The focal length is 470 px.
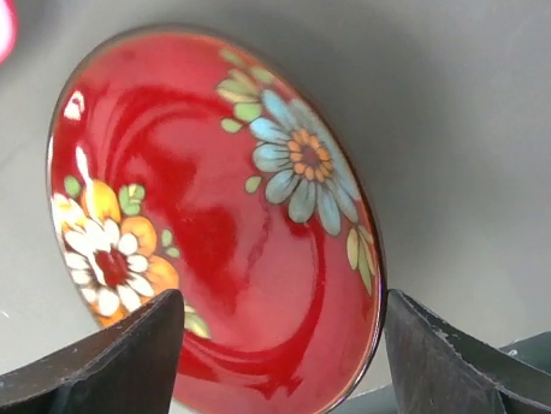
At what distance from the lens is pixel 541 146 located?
0.153 meters

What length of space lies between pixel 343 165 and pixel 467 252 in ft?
0.212

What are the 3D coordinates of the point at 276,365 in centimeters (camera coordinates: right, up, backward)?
(0.0, -6.1, -17.9)

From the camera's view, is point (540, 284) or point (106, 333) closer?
point (106, 333)

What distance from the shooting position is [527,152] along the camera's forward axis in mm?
156

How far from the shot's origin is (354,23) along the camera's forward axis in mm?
162

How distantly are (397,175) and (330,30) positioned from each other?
0.056 meters

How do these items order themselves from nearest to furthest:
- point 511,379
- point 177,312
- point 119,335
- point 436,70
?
point 511,379 → point 119,335 → point 177,312 → point 436,70

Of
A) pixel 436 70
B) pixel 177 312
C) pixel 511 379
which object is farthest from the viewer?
pixel 436 70

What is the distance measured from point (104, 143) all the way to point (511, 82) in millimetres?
148

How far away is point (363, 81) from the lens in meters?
0.167

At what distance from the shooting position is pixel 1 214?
249 mm

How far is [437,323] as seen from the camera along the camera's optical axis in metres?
0.109

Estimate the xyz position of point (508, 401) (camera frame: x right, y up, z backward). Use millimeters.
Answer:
(34, -28, -65)

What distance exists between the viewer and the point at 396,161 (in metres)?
0.172

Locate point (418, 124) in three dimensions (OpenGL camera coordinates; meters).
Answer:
(0.050, 0.029, -0.165)

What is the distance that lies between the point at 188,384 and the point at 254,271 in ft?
0.191

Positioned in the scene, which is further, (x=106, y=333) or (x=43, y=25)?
(x=43, y=25)

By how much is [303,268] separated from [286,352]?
0.034 m

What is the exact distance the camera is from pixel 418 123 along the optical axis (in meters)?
0.165

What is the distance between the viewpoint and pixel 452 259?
17.6cm

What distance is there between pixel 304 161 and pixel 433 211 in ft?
0.175

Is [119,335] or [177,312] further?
[177,312]
